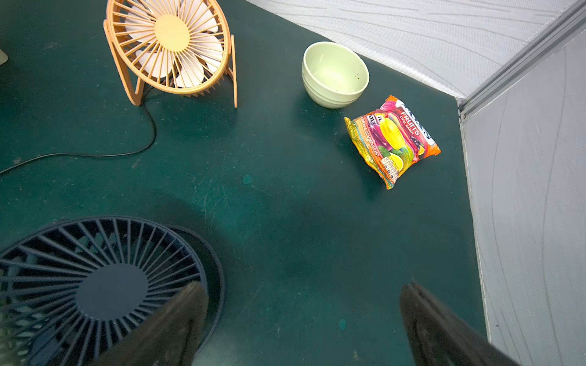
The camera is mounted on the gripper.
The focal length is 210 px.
Relative to the end effector, the candy bag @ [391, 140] falls on the right.
The gripper is lined up with the orange desk fan once it moves 16.5 cm left and 11.7 cm up.
Along where the gripper points, the separation between its tips and the orange desk fan is 24.1 cm.
Along where the gripper points, the separation between its tips and the candy bag is 26.6 cm.
